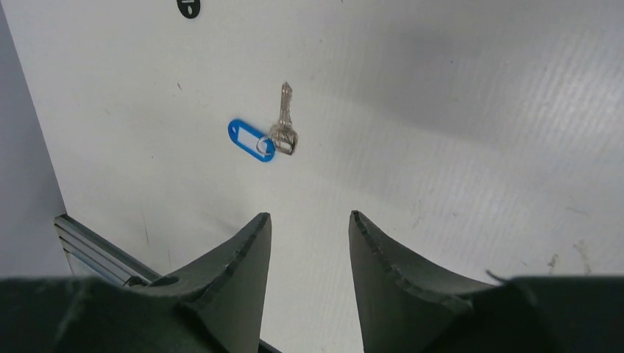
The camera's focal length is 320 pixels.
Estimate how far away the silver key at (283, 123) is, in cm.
24.0
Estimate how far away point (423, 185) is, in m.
0.206
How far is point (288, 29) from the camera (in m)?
0.211
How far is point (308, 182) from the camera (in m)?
0.250
